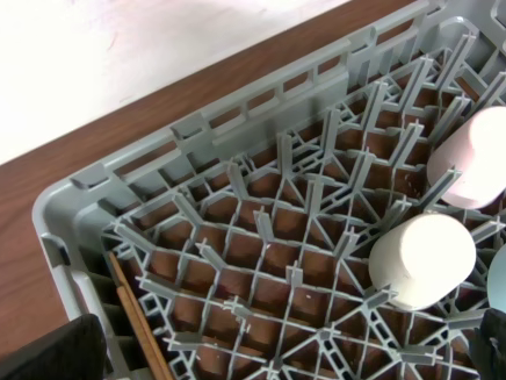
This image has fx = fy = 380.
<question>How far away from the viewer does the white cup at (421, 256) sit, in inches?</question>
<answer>That's 11.0 inches.</answer>
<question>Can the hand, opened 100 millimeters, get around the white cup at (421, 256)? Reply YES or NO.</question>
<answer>YES</answer>
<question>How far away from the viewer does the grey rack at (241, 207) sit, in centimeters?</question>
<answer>39.9 centimeters or so.</answer>
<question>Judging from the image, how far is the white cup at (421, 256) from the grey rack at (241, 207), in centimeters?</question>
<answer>It's about 19.3 centimeters.</answer>
